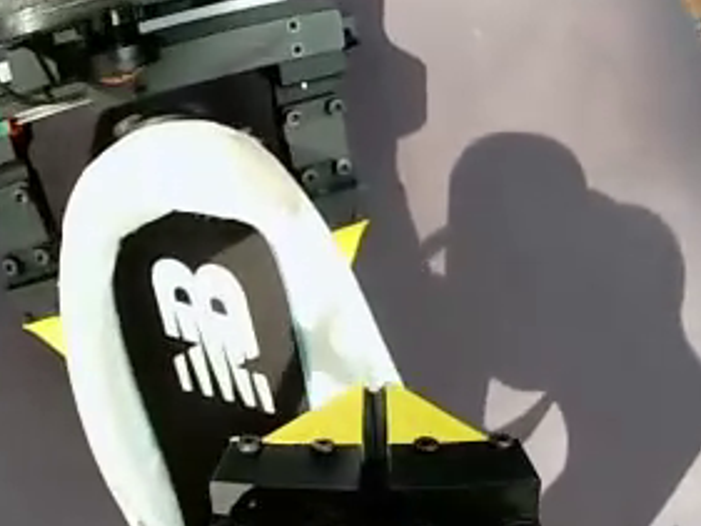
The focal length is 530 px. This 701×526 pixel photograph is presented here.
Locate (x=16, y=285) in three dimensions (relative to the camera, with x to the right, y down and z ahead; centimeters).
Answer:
(-10.5, 1.1, 14.3)

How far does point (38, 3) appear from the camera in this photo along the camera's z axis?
58mm

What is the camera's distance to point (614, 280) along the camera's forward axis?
0.275 meters

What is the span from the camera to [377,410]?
114 mm

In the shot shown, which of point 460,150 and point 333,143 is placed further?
point 460,150

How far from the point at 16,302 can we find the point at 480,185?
0.207 metres

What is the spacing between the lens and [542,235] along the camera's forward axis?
0.261 meters

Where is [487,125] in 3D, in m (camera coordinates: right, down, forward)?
(0.069, -0.068, 0.253)

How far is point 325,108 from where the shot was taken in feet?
0.519

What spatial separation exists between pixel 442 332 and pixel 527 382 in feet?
0.187

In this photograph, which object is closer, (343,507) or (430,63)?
(343,507)

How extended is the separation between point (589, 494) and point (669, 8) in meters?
0.342

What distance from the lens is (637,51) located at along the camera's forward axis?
29.2 cm

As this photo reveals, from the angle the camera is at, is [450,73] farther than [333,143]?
Yes

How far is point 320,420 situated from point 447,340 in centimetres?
14.8

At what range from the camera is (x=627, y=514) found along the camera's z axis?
276 mm

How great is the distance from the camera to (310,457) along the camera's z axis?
9.0cm
